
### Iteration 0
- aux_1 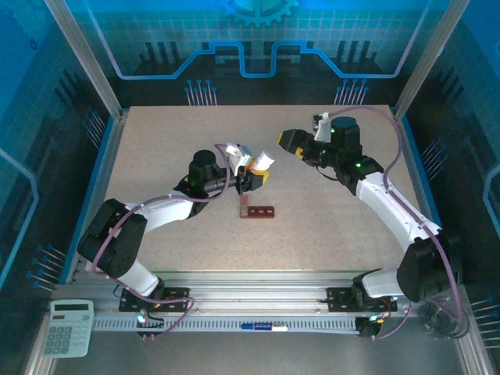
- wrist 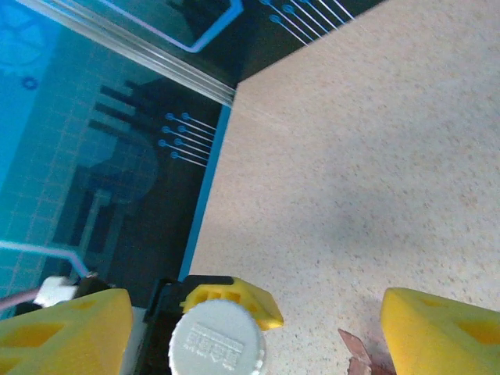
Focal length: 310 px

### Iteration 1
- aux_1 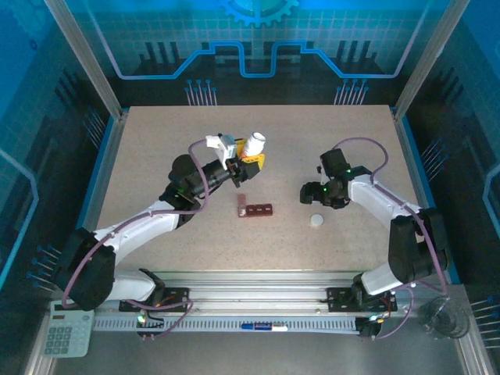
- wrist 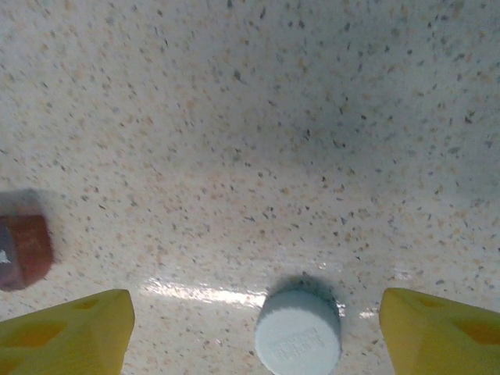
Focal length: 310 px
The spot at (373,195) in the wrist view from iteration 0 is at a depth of 384 millimeters.
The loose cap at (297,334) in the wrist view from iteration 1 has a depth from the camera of 143 millimeters.
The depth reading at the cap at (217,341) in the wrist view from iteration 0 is 132 millimeters.
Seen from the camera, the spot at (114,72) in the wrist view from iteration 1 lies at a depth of 155 millimeters.
